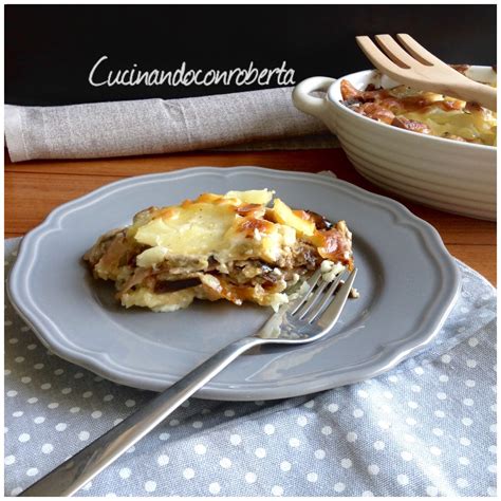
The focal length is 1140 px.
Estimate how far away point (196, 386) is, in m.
0.48
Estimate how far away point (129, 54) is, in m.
0.91
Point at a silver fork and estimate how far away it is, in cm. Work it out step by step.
Pixel: (150, 414)
Opposite edges: (20, 494), (353, 278)
Apparent size = sqrt((353 - 20)^2 + (494 - 278)^2) = 397 px
Real size ≈ 16.9 cm
Distance from the camera = focal length * real size / apparent size = 1140 * 16.9 / 397 = 48.5 cm
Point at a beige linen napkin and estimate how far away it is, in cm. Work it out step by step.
Pixel: (154, 126)
Opposite edges: (5, 135), (316, 119)
Apparent size = sqrt((316 - 5)^2 + (135 - 119)^2) = 311 px
Real size ≈ 22.0 cm
Distance from the camera = focal length * real size / apparent size = 1140 * 22.0 / 311 = 80.6 cm
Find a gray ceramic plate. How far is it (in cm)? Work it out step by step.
Pixel: (202, 329)
Opposite edges: (12, 294), (456, 291)
Apparent size = sqrt((456 - 12)^2 + (294 - 291)^2) = 444 px
Real size ≈ 21.7 cm
Distance from the camera = focal length * real size / apparent size = 1140 * 21.7 / 444 = 55.7 cm
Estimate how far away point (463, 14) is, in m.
0.92
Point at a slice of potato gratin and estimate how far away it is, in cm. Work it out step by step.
Pixel: (219, 251)
Opposite edges: (88, 261), (350, 240)
Apparent size = sqrt((350 - 88)^2 + (261 - 240)^2) = 263 px
Real size ≈ 13.3 cm
Distance from the camera = focal length * real size / apparent size = 1140 * 13.3 / 263 = 57.7 cm
